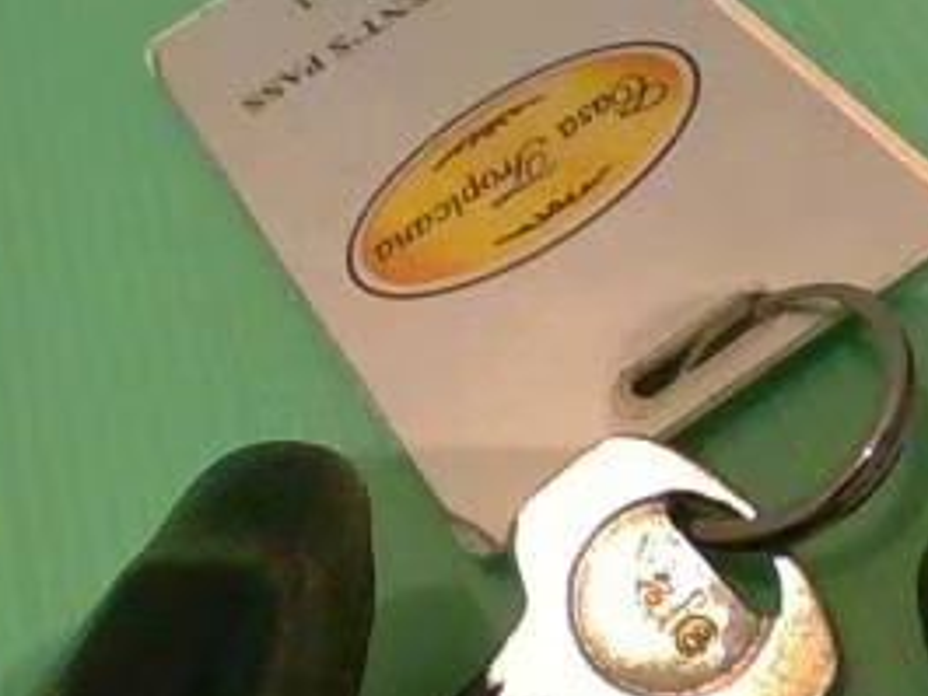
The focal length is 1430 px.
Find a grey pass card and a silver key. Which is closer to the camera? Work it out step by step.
Grey pass card: at (527, 162), depth ≈ 14.3 cm
Silver key: at (635, 631), depth ≈ 11.0 cm
Depths: 11.0 < 14.3
Closer to the camera: silver key
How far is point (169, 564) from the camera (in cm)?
8.0
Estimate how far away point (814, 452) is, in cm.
11.9
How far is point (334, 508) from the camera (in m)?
0.10
